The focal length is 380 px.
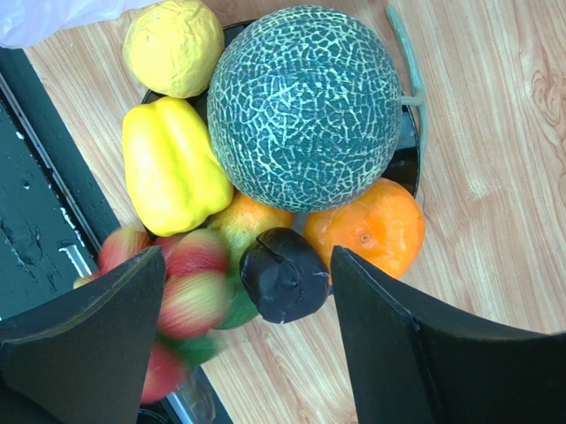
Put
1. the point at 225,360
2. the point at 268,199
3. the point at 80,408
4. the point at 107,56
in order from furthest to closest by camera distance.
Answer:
the point at 225,360 → the point at 107,56 → the point at 268,199 → the point at 80,408

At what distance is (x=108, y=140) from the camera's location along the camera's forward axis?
308 millimetres

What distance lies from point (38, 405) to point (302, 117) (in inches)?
6.04

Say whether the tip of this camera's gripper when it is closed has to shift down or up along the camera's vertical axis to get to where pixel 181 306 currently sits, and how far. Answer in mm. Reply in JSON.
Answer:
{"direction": "down", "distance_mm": 36}

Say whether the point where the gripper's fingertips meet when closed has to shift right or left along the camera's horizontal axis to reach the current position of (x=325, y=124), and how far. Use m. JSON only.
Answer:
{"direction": "right", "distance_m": 0.034}

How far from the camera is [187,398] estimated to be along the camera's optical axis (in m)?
0.385

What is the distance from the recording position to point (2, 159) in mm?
308

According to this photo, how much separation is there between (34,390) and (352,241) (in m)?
0.222

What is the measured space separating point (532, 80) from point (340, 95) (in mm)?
211

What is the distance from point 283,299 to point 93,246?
0.211m

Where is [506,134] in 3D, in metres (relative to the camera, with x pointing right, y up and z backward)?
(0.177, 0.062, -0.319)

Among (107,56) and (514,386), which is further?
(107,56)

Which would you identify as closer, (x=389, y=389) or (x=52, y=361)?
(x=52, y=361)

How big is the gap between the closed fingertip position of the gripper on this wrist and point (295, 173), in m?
0.062

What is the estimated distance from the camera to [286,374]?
37.9 centimetres

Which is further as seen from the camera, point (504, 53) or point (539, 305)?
point (539, 305)

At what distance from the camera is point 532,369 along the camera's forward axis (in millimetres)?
50

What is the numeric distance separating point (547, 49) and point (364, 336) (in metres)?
0.306

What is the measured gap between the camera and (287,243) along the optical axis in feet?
0.769

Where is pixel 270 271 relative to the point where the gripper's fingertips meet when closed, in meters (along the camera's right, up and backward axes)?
(0.006, -0.018, -0.076)

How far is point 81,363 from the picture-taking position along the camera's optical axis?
7.4cm

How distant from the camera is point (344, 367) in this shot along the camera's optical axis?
1.239 feet

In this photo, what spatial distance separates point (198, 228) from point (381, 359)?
0.194 meters

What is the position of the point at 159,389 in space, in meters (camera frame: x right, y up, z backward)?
(-0.070, -0.101, -0.211)

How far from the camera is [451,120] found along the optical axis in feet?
1.031

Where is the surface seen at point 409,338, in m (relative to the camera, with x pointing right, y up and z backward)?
(0.025, -0.025, -0.078)

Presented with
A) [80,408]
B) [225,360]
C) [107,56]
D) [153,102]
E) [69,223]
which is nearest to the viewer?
[80,408]
